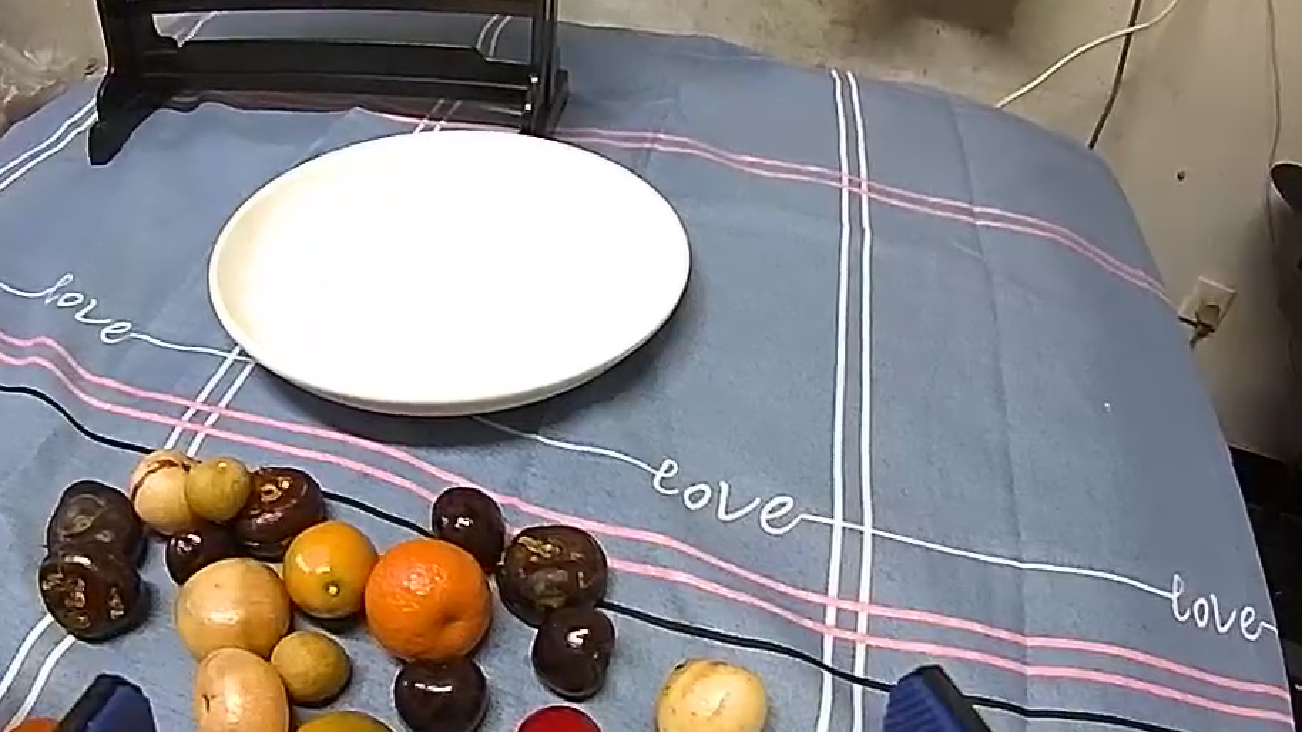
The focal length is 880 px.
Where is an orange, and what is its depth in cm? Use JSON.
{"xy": [429, 588], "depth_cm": 30.2}
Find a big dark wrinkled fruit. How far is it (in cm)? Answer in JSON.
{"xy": [547, 568], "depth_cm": 32.9}
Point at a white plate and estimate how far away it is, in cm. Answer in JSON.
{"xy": [445, 272], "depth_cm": 48.5}
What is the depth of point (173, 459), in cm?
35.4
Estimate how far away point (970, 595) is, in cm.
32.8
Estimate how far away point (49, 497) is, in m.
0.37
